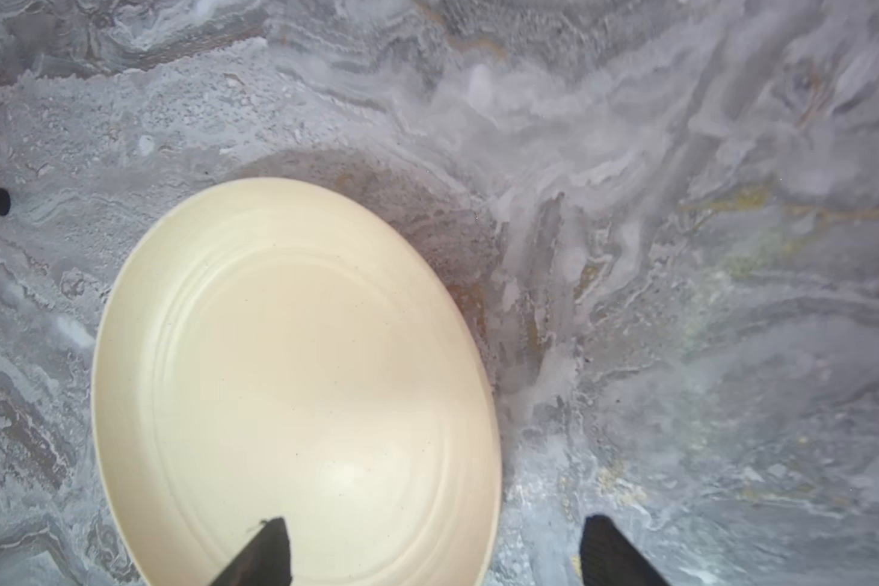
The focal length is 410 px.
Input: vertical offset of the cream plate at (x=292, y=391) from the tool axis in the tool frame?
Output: down 28 mm
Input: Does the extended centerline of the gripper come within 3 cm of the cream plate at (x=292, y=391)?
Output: no
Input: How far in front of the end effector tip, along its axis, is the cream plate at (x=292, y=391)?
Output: about 91 mm
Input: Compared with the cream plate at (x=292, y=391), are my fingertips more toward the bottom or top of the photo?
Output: bottom
